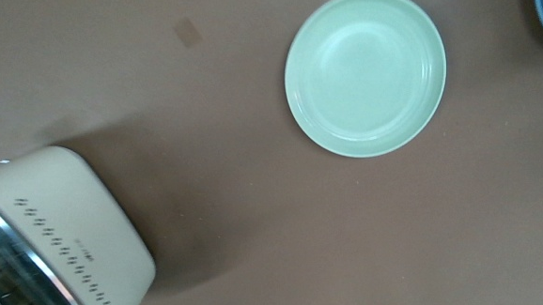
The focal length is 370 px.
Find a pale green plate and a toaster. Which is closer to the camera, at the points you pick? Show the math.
Pale green plate: pixel (365, 66), depth ≈ 45.9 cm
Toaster: pixel (69, 265), depth ≈ 38.7 cm
Depths: 38.7 < 45.9
Answer: toaster
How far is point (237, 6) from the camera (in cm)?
43.9
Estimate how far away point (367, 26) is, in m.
0.44
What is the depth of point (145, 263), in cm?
51.6
